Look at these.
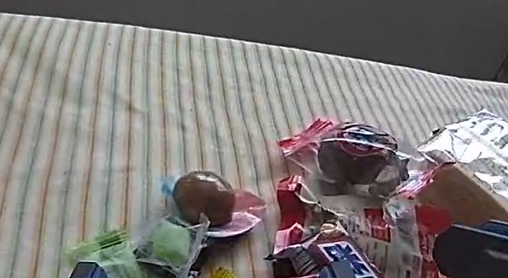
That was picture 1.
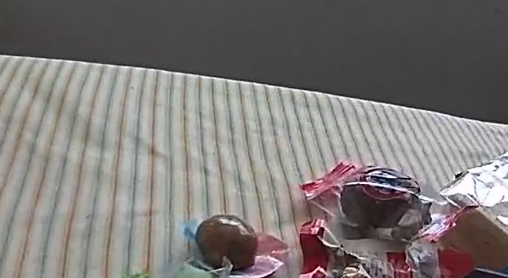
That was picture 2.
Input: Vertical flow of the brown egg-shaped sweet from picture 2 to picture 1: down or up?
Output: up
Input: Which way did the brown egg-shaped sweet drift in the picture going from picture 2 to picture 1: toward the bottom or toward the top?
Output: toward the top
